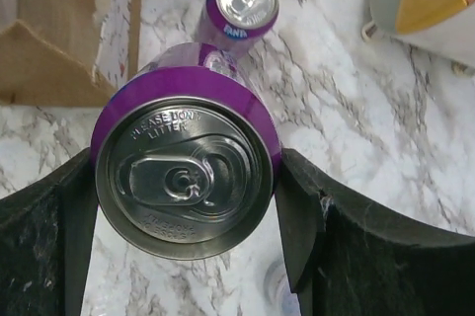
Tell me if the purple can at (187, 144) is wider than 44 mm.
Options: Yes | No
Yes
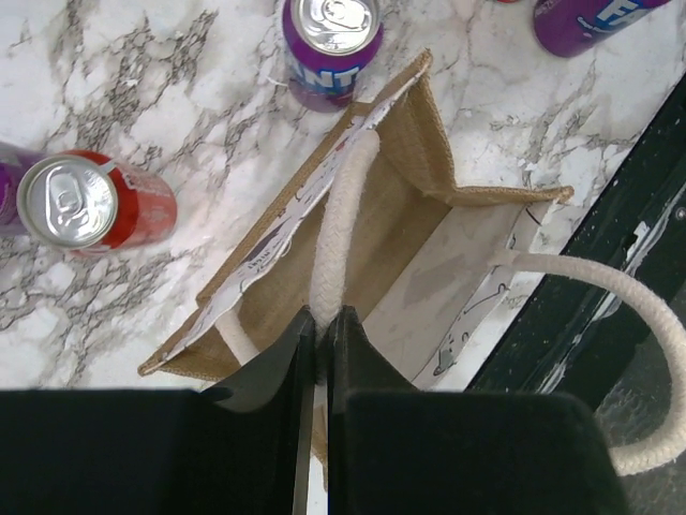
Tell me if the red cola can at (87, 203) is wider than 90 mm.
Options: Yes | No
No
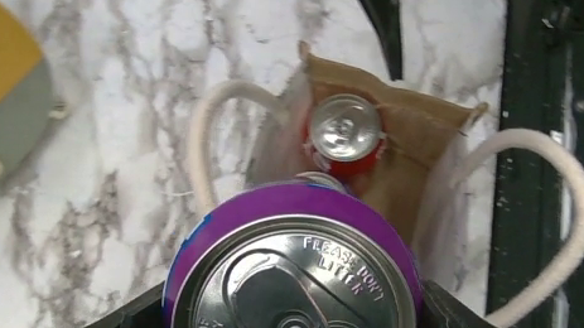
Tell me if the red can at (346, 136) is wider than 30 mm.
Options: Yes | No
Yes
